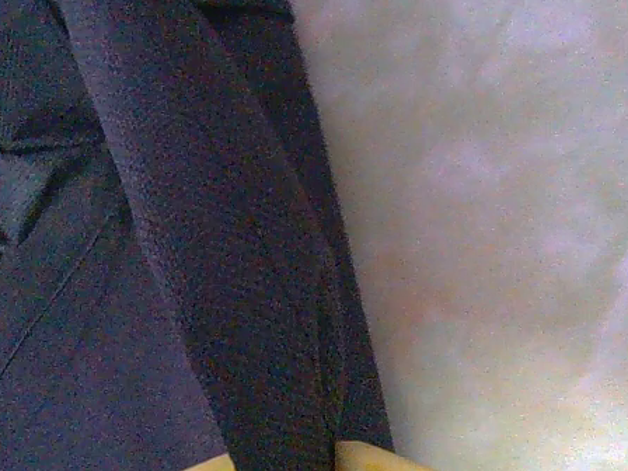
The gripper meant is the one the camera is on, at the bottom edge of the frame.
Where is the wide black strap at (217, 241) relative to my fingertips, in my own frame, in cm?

1.2 cm to the left / 4.2 cm up / 0.1 cm forward

